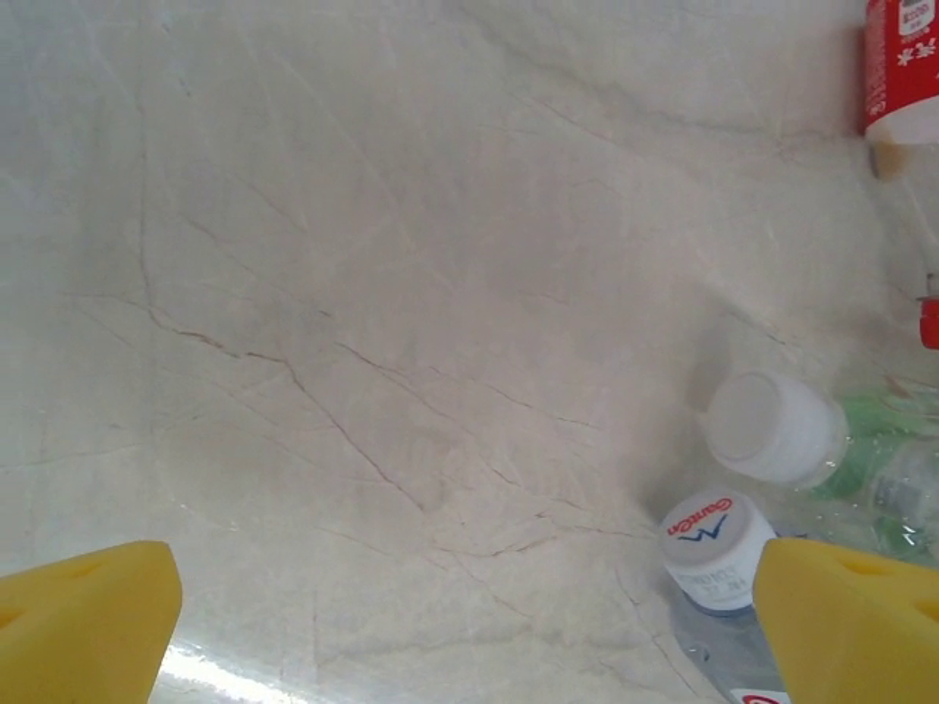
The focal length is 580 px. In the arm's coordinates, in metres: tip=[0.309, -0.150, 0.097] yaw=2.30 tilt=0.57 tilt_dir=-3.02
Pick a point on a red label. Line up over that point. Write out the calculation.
Red label: at (903, 75)
Spot straight below the gripper: (369, 478)
Offset right in the picture ~ 0.175 m
Offset up in the picture ~ 0.128 m
Picture right, in the arm's axes = (cos(yaw), sin(yaw)) = (cos(2.30), sin(2.30)) = (-0.666, 0.746)
Picture up, in the arm's axes = (-sin(yaw), cos(yaw)) = (-0.746, -0.666)
Move = offset right * picture right + offset up * picture up = 0.175 * (-0.666, 0.746) + 0.128 * (-0.746, -0.666) = (-0.212, 0.045) m
New position = tip + move = (0.309, -0.150) + (-0.212, 0.045) = (0.097, -0.105) m
Distance to move = sqrt((-0.212)**2 + 0.045**2) = 0.217 m
Already lined up (within 0.02 m)? 0.217 >= 0.02, so no
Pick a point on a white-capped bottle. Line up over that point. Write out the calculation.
White-capped bottle: at (718, 544)
Spot straight below the gripper: (369, 478)
Offset right in the picture ~ 0.088 m
Offset up in the picture ~ -0.018 m
Picture right, in the arm's axes = (cos(yaw), sin(yaw)) = (cos(2.30), sin(2.30)) = (-0.666, 0.746)
Picture up, in the arm's axes = (-sin(yaw), cos(yaw)) = (-0.746, -0.666)
Move = offset right * picture right + offset up * picture up = 0.088 * (-0.666, 0.746) + (-0.018) * (-0.746, -0.666) = (-0.045, 0.078) m
New position = tip + move = (0.309, -0.150) + (-0.045, 0.078) = (0.264, -0.072) m
Distance to move = sqrt((-0.045)**2 + 0.078**2) = 0.090 m
Already lined up (within 0.02 m)? 0.090 >= 0.02, so no
